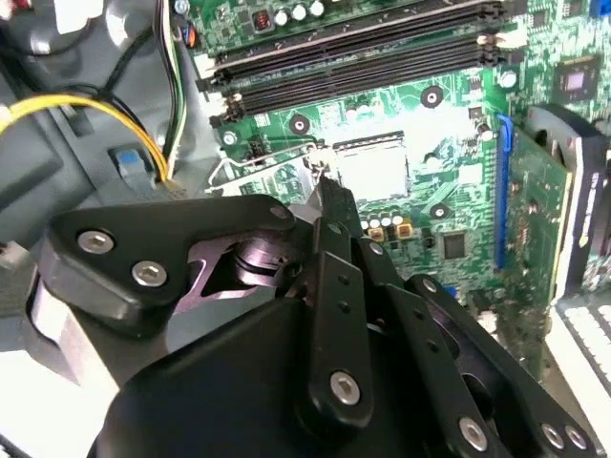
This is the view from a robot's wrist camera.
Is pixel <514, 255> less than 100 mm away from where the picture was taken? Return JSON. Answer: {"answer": false}
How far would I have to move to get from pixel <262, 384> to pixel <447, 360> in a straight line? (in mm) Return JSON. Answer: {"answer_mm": 42}
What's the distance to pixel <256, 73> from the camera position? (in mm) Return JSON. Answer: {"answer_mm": 203}
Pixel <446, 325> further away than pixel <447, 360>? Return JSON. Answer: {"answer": true}
